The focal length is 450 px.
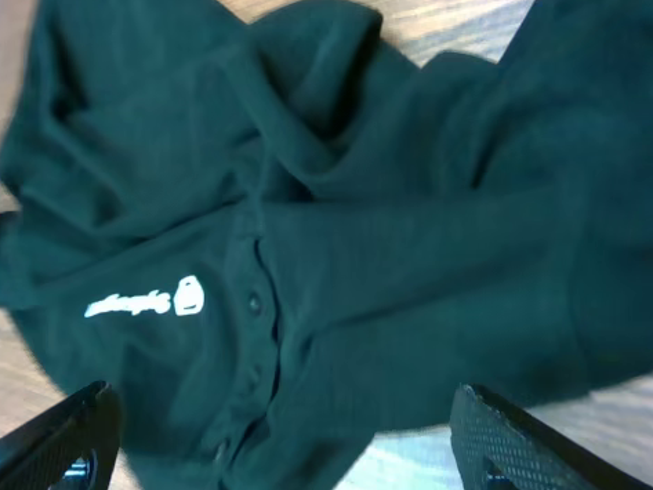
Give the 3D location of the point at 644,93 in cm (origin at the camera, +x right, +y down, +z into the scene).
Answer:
(10.8, -5.2, 16.3)

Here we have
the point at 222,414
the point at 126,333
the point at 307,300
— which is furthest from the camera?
the point at 126,333

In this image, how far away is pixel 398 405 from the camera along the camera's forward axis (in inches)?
6.53

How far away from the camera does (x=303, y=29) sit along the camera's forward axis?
209 mm

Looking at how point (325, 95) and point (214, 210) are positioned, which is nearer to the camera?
point (325, 95)

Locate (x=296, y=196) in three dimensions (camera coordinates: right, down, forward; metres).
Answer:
(-0.013, -0.020, 0.182)

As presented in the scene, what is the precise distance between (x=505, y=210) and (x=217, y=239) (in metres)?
0.151

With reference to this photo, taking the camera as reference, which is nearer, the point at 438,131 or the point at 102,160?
the point at 438,131

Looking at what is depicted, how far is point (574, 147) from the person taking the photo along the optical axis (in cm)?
15.8

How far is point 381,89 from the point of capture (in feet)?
0.666

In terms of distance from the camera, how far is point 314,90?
19.4cm

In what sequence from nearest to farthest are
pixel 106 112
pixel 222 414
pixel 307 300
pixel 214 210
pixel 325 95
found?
pixel 307 300 < pixel 325 95 < pixel 222 414 < pixel 214 210 < pixel 106 112

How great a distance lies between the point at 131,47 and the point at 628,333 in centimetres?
33.9

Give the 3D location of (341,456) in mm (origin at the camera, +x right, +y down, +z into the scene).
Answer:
(7, 97, 208)

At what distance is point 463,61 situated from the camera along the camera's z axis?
188 mm

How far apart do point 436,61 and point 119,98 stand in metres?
0.222

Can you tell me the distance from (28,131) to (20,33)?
5.62 inches

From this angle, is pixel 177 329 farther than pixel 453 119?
Yes

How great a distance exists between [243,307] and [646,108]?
0.611ft

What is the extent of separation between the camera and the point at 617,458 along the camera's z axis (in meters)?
0.174

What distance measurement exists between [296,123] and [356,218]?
0.049 metres

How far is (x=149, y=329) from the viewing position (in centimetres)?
26.3

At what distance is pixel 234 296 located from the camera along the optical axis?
0.781 ft
